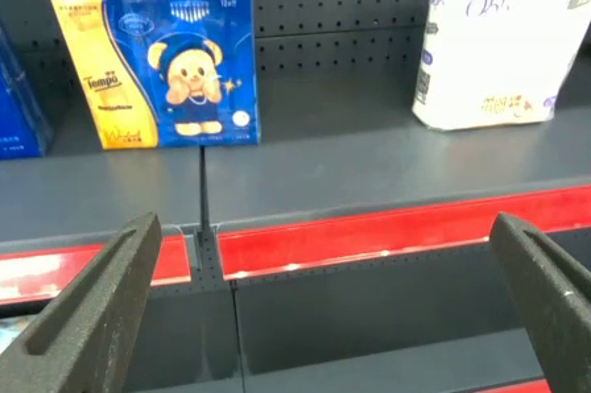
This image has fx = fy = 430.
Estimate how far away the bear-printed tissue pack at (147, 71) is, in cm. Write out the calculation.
True size ≈ 15.7 cm
Opposite edges: (78, 74), (253, 68)
Size in pixels = √((253 − 78)² + (74 − 68)²) = 175 px
Distance = focal length × true size ÷ size in pixels = 430 × 15.7 ÷ 175 = 38.6 cm
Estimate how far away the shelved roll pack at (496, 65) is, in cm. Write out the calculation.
True size ≈ 15.0 cm
Opposite edges: (421, 65), (570, 65)
Size in pixels = 570 − 421 = 149 px
Distance = focal length × true size ÷ size in pixels = 430 × 15.0 ÷ 149 = 43.3 cm
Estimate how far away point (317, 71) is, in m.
0.584
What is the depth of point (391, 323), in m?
0.784
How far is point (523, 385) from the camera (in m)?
0.703
